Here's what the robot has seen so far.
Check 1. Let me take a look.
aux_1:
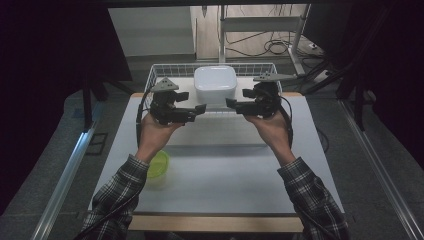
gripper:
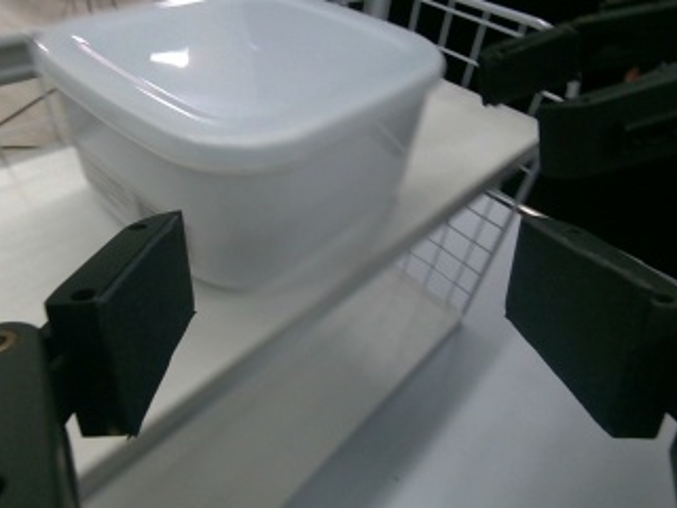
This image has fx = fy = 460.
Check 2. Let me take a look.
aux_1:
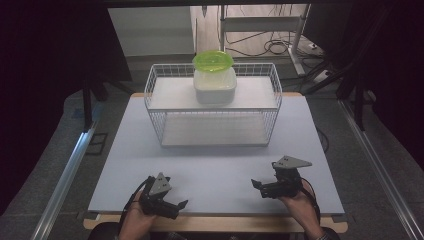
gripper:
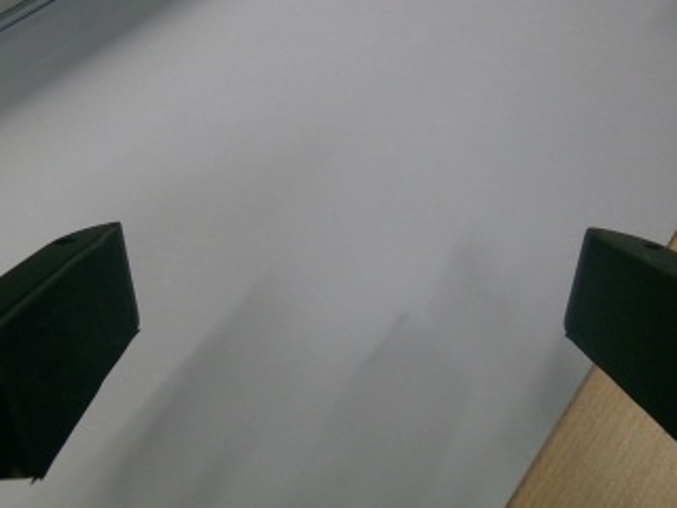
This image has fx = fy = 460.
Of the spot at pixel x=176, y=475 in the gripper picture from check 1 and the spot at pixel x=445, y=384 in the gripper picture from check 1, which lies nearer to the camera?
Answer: spot at pixel x=176, y=475 in the gripper picture from check 1
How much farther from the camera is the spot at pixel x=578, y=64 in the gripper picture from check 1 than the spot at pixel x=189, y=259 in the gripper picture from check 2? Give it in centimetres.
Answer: 6.3
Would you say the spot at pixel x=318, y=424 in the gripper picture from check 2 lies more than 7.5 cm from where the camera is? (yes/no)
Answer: yes
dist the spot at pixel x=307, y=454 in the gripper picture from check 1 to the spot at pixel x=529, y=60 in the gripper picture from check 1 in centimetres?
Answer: 26.2
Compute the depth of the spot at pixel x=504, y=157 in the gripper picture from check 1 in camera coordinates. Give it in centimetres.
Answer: 24.9
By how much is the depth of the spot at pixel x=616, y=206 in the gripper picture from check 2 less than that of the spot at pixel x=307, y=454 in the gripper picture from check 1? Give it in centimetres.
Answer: 16.3
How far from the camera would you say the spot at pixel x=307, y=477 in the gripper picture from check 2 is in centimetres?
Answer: 10.4
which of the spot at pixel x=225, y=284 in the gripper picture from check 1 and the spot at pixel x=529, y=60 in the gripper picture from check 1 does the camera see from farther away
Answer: spot at pixel x=529, y=60 in the gripper picture from check 1
